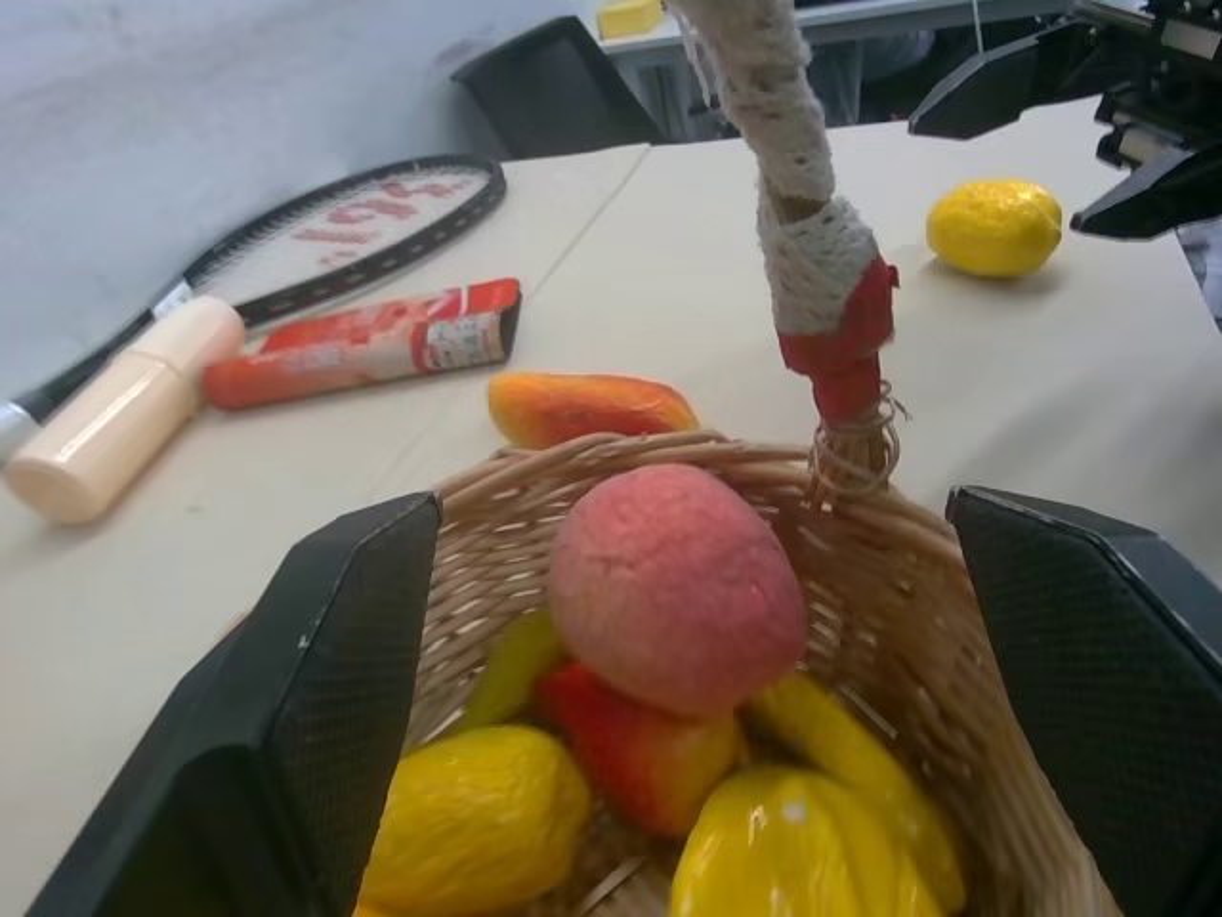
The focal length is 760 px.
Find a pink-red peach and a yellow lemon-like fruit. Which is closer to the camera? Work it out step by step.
Pink-red peach: at (673, 587), depth ≈ 15.9 cm
Yellow lemon-like fruit: at (993, 228), depth ≈ 37.7 cm
Comparison: 15.9 < 37.7
Closer: pink-red peach
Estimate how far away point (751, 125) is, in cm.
10.4
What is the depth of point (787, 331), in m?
0.13
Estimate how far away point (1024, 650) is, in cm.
8.5
